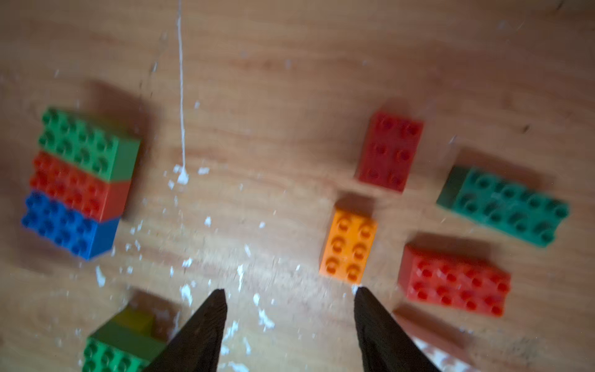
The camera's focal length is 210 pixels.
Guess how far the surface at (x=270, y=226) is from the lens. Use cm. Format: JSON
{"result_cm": 18.3}
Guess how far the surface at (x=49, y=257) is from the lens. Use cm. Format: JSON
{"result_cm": 22.1}
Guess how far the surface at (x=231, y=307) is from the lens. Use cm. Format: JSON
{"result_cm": 19.7}
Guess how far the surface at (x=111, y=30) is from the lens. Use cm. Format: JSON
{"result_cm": 18.3}
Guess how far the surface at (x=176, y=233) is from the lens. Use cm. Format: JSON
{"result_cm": 19.7}
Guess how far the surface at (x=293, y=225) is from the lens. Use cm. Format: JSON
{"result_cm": 18.0}
